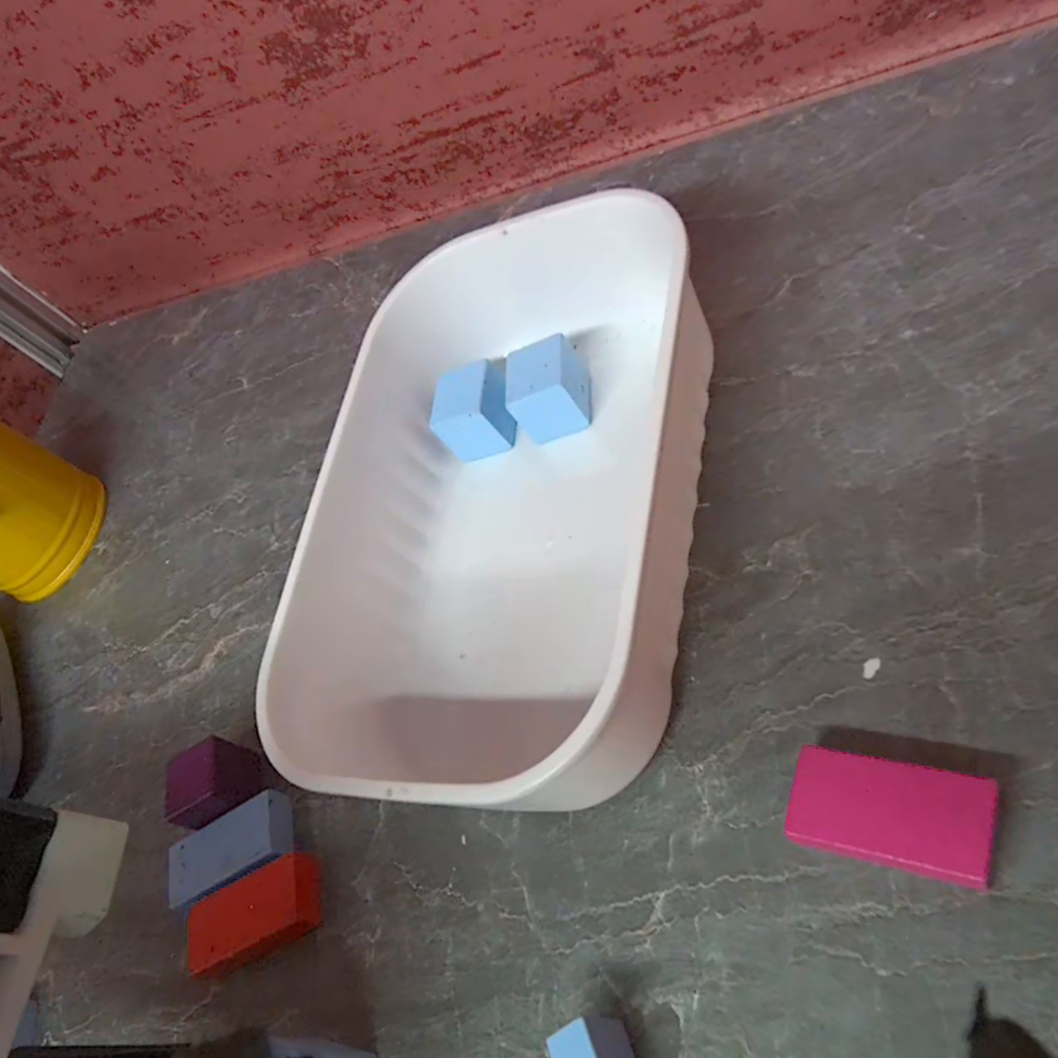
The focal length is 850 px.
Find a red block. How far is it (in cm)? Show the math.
Location: (259, 912)
Edge pixels: (190, 949), (320, 882)
Size in pixels = sqrt((320 - 190)**2 + (949 - 882)**2) = 146 px
True size ~ 6.5 cm
Depth = focal length * true size / size in pixels = 850 * 6.5 / 146 = 37.8 cm
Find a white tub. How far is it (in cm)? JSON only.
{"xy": [468, 660], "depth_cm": 37.4}
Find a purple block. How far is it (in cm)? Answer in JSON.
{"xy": [216, 776], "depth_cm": 38.3}
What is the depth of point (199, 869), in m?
0.381
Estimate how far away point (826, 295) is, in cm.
36.9
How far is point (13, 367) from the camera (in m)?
0.738
